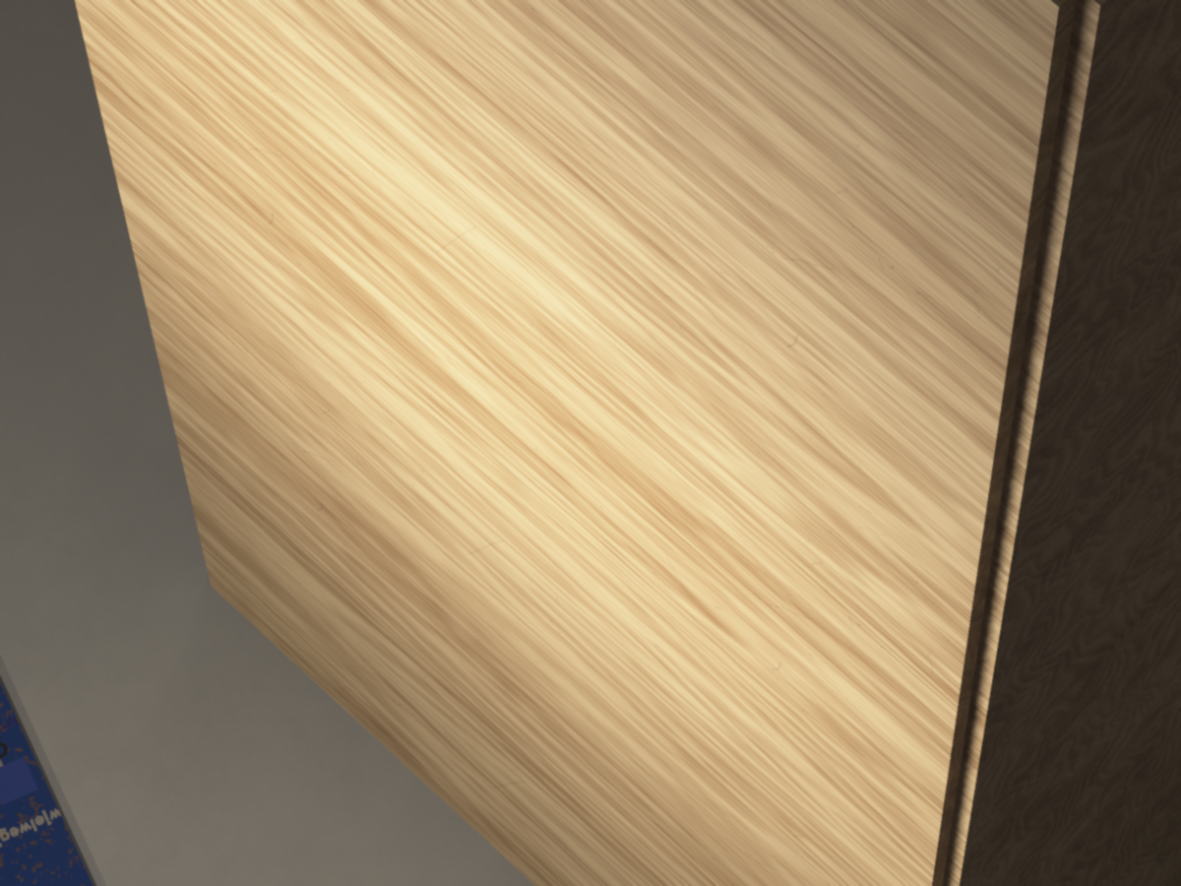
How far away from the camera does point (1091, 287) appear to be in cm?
65.9

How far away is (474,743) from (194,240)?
16.8cm

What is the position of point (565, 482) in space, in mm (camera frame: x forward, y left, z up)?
(864, 5, -7)

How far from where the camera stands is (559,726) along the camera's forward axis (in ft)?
3.236

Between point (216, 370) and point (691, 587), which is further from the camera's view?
point (216, 370)

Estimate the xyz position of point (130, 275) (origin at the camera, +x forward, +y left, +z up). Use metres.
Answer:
(1.175, 0.117, 0.043)

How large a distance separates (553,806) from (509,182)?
295 millimetres

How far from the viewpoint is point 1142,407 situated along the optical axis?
2.388 feet

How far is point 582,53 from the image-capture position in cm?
70.6

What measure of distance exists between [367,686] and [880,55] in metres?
0.487

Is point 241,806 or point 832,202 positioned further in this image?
point 241,806

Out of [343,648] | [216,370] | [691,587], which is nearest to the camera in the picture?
[691,587]

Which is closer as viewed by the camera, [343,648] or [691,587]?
[691,587]

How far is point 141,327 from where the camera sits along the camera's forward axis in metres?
1.169

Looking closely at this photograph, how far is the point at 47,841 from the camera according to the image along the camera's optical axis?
190.5 centimetres

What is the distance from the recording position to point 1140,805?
0.953 m

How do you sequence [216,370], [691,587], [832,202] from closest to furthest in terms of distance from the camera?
[832,202], [691,587], [216,370]

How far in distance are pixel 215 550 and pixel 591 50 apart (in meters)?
0.426

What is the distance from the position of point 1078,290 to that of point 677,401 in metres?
0.142

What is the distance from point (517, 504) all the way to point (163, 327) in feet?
0.446

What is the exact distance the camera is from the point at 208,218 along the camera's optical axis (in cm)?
91.8

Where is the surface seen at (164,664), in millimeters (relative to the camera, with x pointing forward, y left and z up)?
(1129, 104, -54)

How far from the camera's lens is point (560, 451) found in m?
0.852
